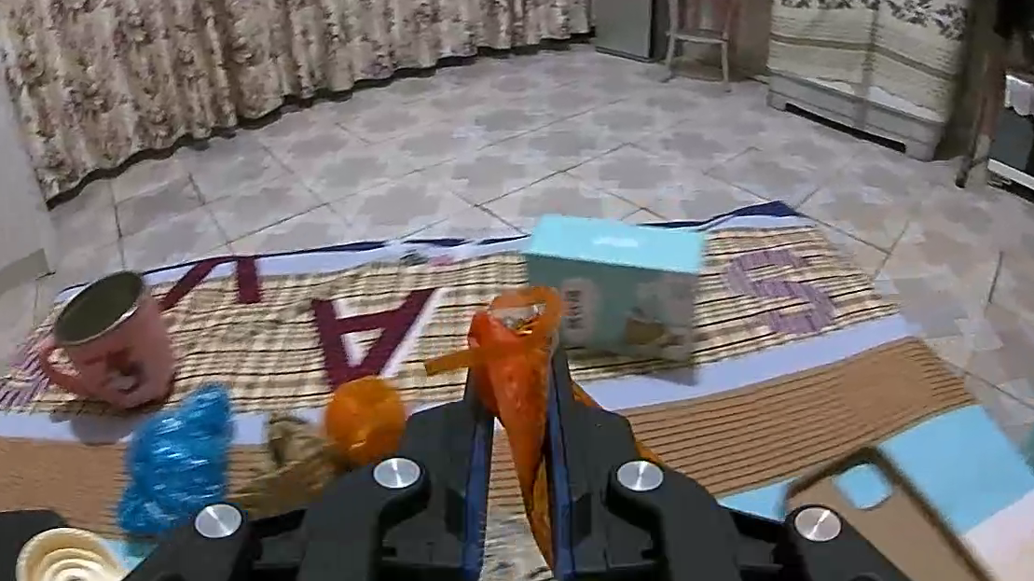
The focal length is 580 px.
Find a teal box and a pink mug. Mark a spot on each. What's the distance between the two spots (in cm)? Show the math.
Teal box: pixel (622, 280), depth ≈ 33.1 cm
Pink mug: pixel (109, 330), depth ≈ 27.2 cm
Offset across the image ≈ 30.1 cm
Depth offset = 33.1 - 27.2 = 5.9 cm
Straight-line distance = √(offset across the image² + depth offset²) = √(30.1² + 5.9²) = 30.7 cm
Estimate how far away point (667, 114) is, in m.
2.074
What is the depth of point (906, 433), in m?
0.267
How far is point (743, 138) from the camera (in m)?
1.867
